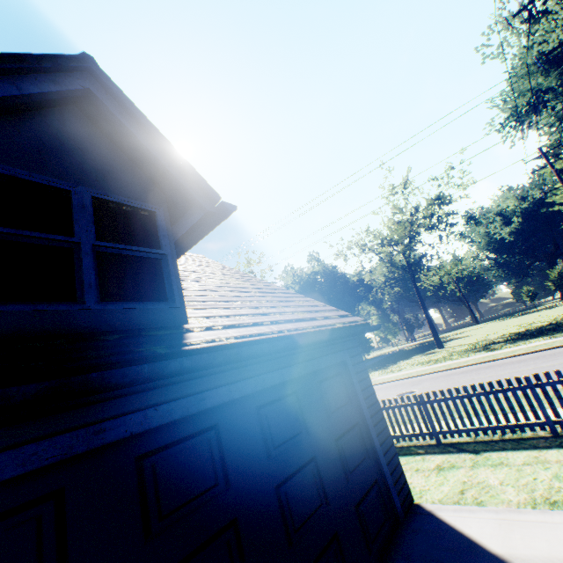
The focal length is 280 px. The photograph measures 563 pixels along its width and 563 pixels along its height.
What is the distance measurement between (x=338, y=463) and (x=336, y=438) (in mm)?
334

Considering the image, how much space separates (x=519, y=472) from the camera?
5.29 meters

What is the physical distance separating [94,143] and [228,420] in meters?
3.82

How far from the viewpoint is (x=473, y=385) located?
731cm

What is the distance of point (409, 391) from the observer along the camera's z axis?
600 inches

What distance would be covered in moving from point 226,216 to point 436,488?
6542 millimetres

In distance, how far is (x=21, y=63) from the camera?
104 inches

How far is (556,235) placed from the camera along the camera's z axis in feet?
182

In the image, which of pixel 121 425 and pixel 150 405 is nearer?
pixel 121 425

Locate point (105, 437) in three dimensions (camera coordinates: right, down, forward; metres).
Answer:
(-1.45, 1.28, 2.31)

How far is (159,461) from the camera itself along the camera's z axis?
2.57 metres

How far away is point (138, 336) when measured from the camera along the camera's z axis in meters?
2.88

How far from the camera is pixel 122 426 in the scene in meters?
2.43

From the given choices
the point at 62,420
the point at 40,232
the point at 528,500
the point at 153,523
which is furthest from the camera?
the point at 528,500

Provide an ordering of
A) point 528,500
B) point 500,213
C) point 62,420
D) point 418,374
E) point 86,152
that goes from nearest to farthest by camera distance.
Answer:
point 62,420
point 86,152
point 528,500
point 418,374
point 500,213

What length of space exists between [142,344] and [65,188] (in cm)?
196

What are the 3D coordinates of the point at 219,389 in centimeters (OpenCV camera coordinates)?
(-72, 125, 327)

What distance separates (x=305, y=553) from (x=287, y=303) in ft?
13.1

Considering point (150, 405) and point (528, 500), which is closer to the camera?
point (150, 405)

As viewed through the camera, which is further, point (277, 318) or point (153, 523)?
point (277, 318)

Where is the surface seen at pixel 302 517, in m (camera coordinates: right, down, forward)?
(0.25, 2.90, 3.46)

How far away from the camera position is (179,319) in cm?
348

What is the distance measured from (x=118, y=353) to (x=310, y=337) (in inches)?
102
